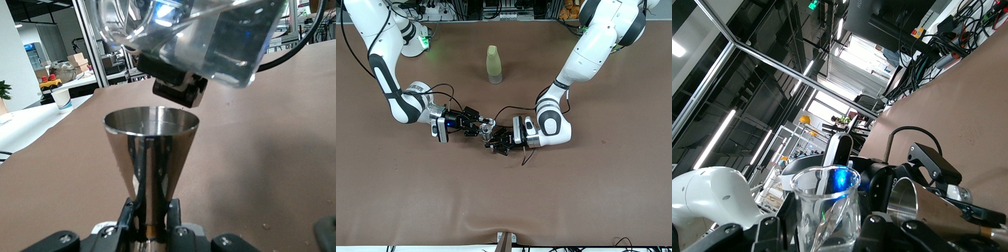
Relative to the camera, the steel jigger at (x=150, y=155) sits at a depth of 10.8 cm.
Pixel (x=138, y=86) lies at roughly 110.4 cm from the camera.
Out of pixel (x=54, y=137) and pixel (x=317, y=244), the one further from the camera is pixel (x=54, y=137).
The estimated depth of pixel (x=47, y=199) from the camera is 38.7 cm.
The estimated distance from the steel jigger at (x=150, y=155) to pixel (x=47, y=199) is 34.5 cm.
